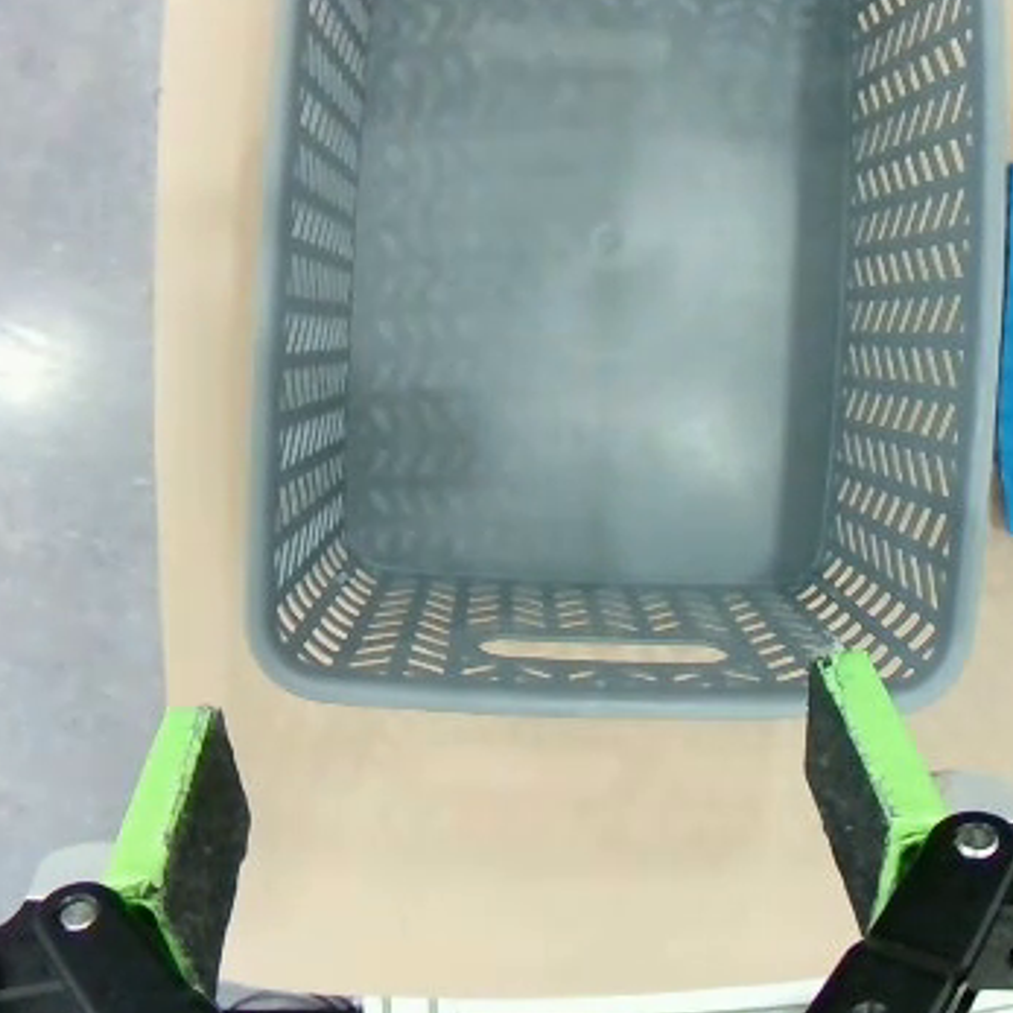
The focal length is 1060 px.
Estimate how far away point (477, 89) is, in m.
0.414
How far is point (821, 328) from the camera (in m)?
0.426
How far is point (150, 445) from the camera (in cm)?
128.6
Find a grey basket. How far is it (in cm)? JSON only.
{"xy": [637, 202], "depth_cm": 41.9}
